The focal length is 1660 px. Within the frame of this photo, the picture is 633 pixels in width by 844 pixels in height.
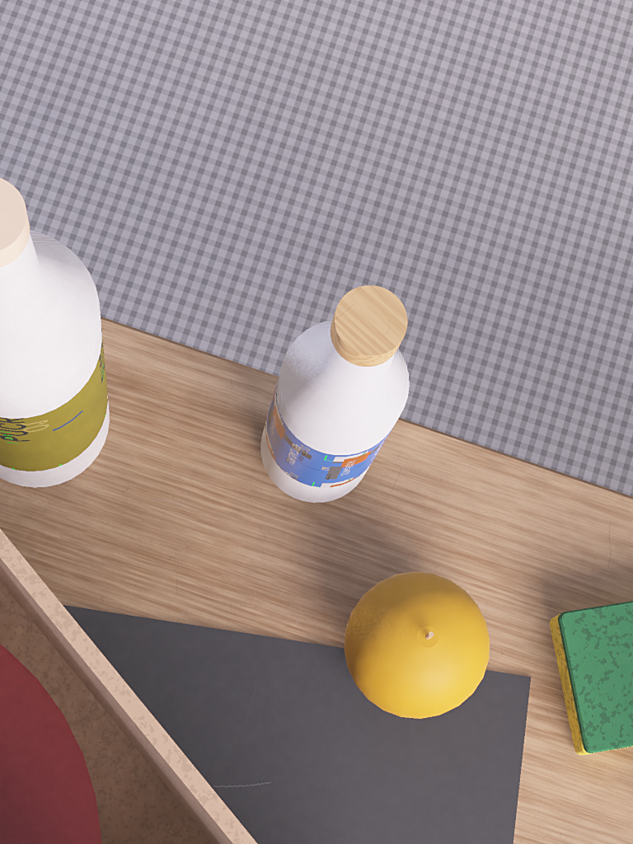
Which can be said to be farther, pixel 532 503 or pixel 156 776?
pixel 532 503

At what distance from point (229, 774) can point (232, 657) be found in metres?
0.06

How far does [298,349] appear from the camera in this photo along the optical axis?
75.1 cm

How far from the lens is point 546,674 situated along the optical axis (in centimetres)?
88.1

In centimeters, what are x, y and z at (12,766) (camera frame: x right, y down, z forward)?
(-13.2, 15.0, 71.8)

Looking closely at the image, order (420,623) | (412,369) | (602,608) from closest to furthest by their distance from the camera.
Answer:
1. (420,623)
2. (602,608)
3. (412,369)

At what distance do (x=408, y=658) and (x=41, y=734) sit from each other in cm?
18.7

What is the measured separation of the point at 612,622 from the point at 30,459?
1.023ft

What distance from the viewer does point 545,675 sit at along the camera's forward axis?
0.88 m

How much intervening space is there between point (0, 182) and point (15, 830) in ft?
0.94

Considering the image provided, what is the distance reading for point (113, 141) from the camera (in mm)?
1603

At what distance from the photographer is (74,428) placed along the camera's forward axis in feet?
2.58

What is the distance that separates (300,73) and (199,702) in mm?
924

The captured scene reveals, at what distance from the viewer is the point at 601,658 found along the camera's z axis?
86.0 cm

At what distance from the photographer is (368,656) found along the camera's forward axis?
2.676ft

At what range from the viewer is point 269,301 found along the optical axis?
5.181ft

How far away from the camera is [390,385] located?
0.74 meters

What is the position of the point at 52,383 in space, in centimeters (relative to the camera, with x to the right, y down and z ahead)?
(-11.2, -1.6, 70.0)

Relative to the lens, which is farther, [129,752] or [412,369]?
[412,369]

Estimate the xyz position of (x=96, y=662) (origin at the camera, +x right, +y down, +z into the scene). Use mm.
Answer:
(-85, 93, 640)

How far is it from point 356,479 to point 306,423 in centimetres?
11.4

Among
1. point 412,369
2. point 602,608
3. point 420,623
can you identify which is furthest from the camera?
point 412,369
